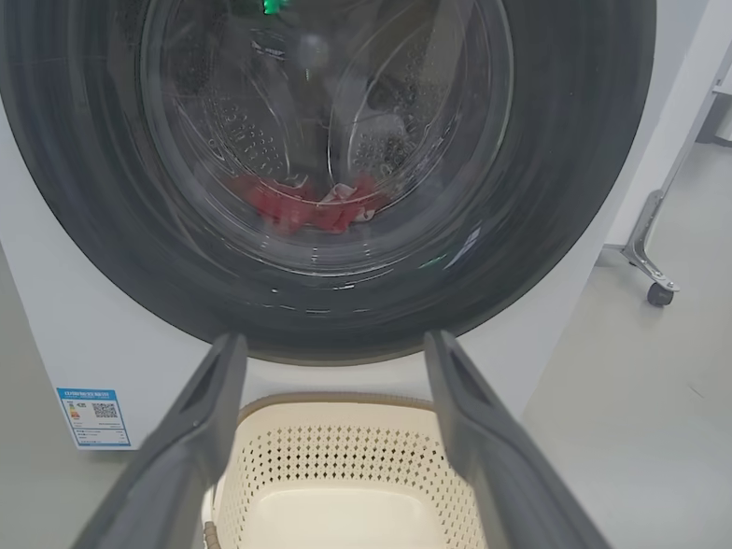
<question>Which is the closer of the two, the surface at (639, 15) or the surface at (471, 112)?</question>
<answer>the surface at (639, 15)</answer>
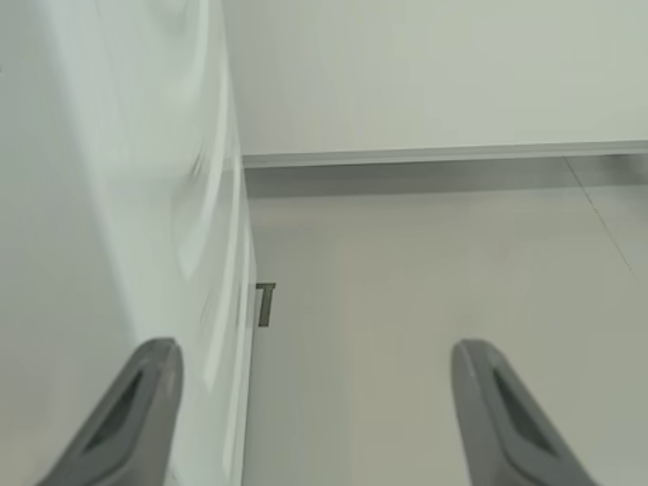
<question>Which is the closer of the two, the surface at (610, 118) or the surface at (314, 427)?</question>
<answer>the surface at (314, 427)</answer>
